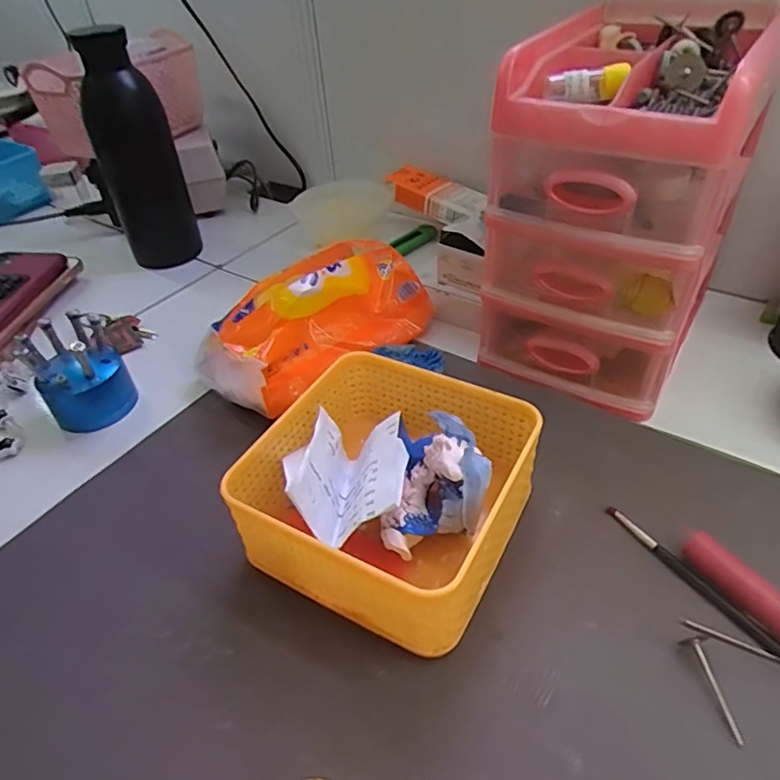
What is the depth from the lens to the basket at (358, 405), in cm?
31.9
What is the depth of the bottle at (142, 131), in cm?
55.8
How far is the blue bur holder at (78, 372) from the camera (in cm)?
41.8
